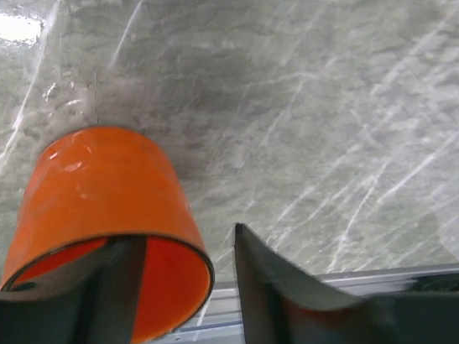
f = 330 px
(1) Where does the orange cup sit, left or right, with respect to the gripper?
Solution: left
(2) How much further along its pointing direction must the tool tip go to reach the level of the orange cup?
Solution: roughly 0.5 cm
